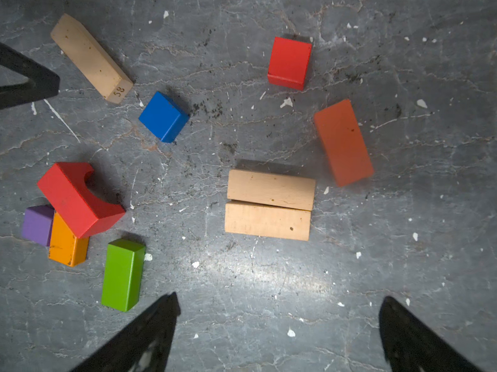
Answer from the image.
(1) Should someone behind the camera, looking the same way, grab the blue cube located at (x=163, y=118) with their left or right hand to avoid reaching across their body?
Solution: Left
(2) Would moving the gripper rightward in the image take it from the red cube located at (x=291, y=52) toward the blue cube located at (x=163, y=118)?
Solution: No
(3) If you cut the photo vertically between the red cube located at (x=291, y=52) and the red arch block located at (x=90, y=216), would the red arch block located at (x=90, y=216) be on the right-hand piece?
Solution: No
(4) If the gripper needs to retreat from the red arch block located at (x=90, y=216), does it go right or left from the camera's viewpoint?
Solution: Right
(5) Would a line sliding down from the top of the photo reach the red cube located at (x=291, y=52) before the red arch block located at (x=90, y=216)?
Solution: Yes
